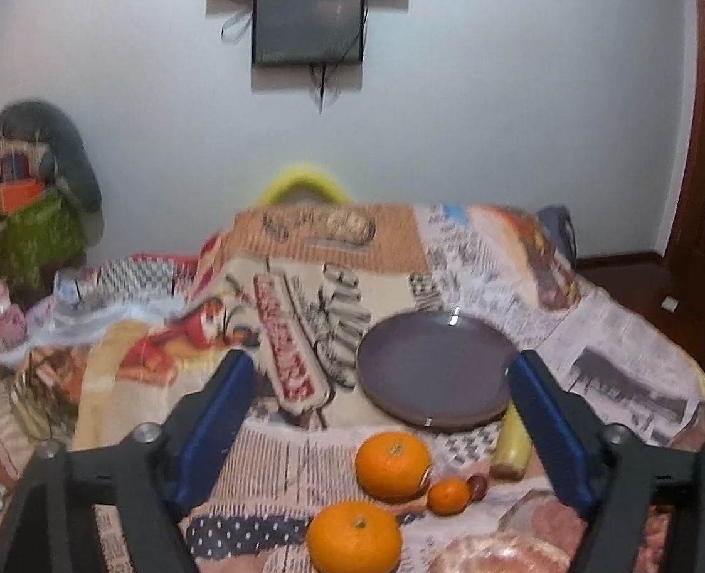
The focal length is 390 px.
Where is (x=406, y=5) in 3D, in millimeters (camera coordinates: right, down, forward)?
(184, -1043, 1150)

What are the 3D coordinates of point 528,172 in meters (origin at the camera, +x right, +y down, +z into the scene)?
(0.781, -0.501, 1.537)

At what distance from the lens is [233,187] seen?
1.425 metres

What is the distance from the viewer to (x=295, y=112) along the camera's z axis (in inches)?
51.92

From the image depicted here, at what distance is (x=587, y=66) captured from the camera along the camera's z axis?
1300 mm

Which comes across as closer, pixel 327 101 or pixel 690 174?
pixel 327 101

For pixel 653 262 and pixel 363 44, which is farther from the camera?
pixel 653 262

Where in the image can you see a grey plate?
(436, 371)

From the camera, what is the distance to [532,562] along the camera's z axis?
20.0 cm

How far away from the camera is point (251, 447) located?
1.079 ft

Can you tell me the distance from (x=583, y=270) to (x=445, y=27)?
143.3 centimetres

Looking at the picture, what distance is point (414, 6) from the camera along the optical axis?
1.154 m

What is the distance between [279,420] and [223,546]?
14.8 centimetres

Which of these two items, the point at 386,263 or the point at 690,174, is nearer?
the point at 386,263

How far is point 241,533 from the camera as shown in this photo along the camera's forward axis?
9.99 inches

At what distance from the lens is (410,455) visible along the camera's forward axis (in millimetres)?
288

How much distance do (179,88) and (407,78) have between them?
2.864 ft

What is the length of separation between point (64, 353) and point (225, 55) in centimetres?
116.6
